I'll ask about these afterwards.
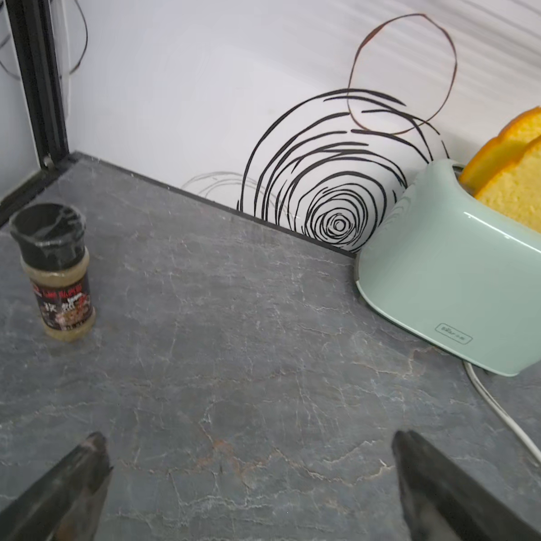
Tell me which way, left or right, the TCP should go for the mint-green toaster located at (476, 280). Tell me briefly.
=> Confirmed: right.
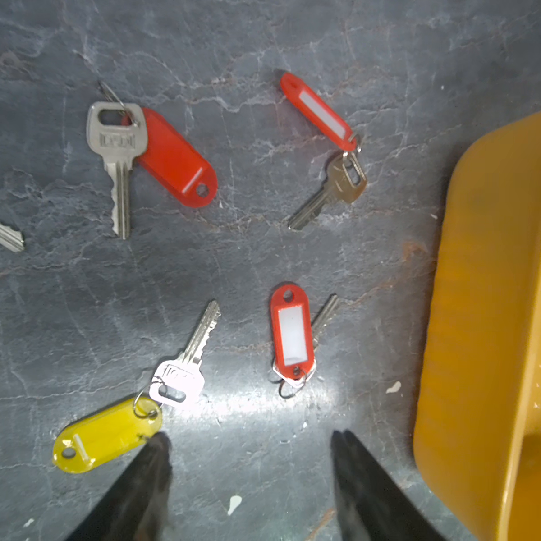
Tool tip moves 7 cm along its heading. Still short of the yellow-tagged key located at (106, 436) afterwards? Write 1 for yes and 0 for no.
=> 0
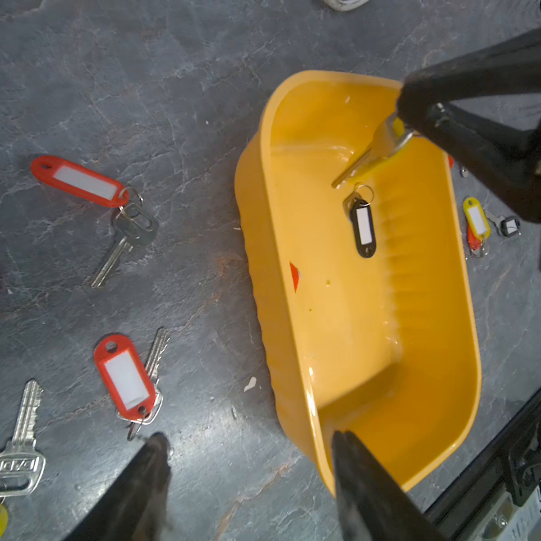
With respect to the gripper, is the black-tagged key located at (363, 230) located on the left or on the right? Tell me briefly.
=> Right!
